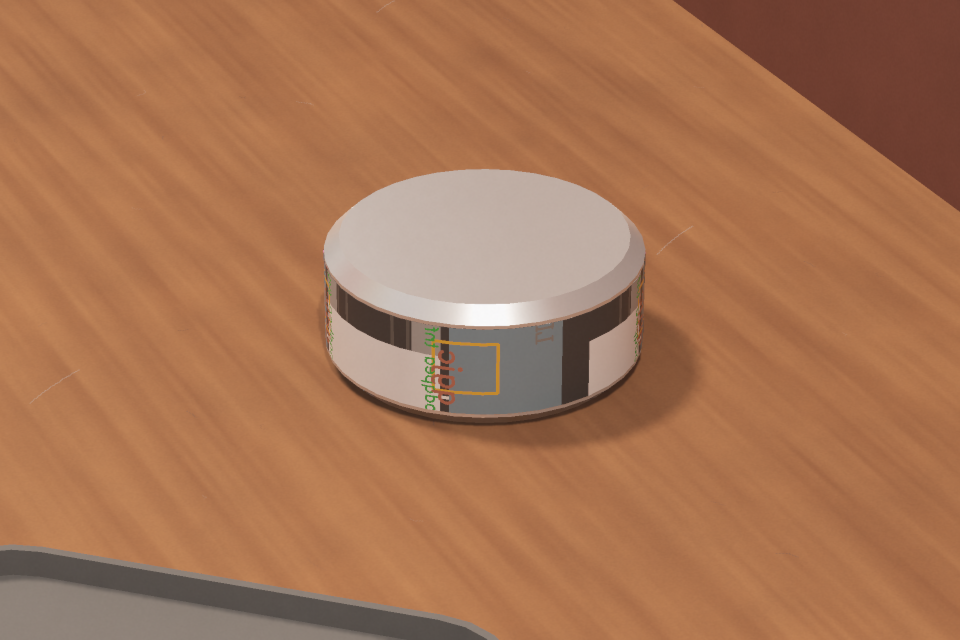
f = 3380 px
The can near (484, 295) and the spot at (478, 190) sit about 6 cm from each other.
The distance between the lens and the spot at (898, 299) is 93 cm.
The distance between the lens and the spot at (497, 156) is 101 cm.
The can near (484, 295) has a depth from the camera of 86 cm.
The spot at (482, 137) is more remote from the camera than the spot at (98, 537) by 20 cm.
The camera is separated from the spot at (390, 330) by 87 cm.
Comparing the spot at (169, 622) with the spot at (478, 190), the nearer to the camera is the spot at (169, 622).
From the spot at (898, 299) to the spot at (482, 137) it is 15 cm.
